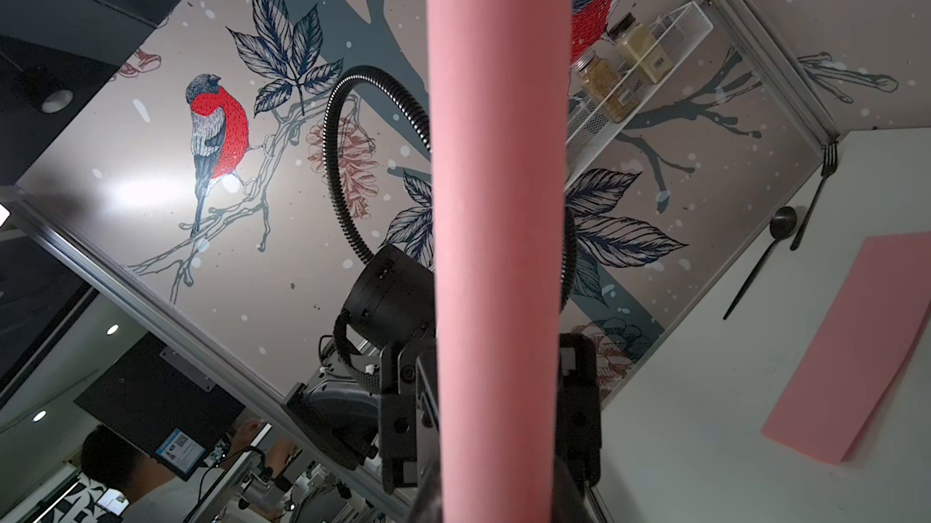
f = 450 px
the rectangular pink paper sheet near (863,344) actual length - 30 cm
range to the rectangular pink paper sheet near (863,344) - 52 cm
